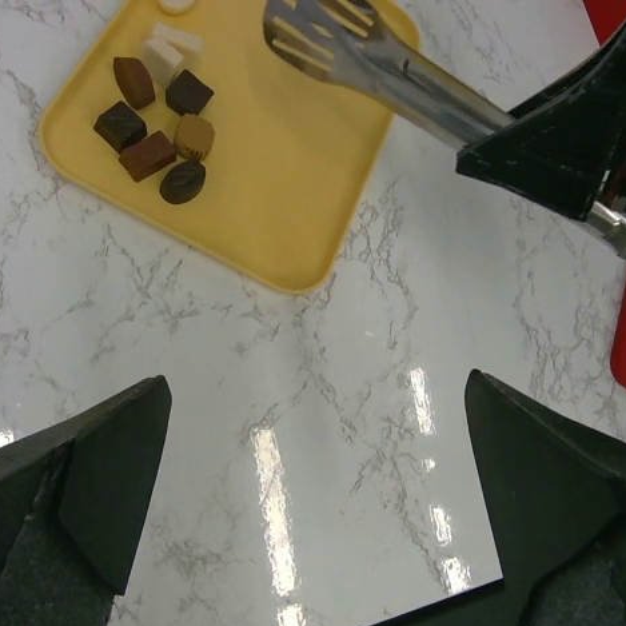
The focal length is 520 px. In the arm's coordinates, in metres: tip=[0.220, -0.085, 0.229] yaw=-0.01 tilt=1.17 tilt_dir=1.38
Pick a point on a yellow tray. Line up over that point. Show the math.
Yellow tray: at (299, 140)
Where the gripper would land: (191, 428)
Offset right in the picture: about 0.073 m
Offset up in the picture: about 0.229 m
Picture right, in the arm's axes = (cos(yaw), sin(yaw)) = (cos(-0.01), sin(-0.01)) = (1.000, -0.010)
Picture up, in the arm's axes = (-sin(yaw), cos(yaw)) = (0.010, 1.000)
Move = offset right * picture right + offset up * picture up = 0.073 * (1.000, -0.010) + 0.229 * (0.010, 1.000) = (0.075, 0.228) m
Target = tip + move = (0.220, -0.085) + (0.075, 0.228) = (0.295, 0.143) m
Distance to move = sqrt(0.075^2 + 0.228^2) = 0.240 m
Lined up before moving (within 0.02 m)? 0.240 >= 0.02, so no
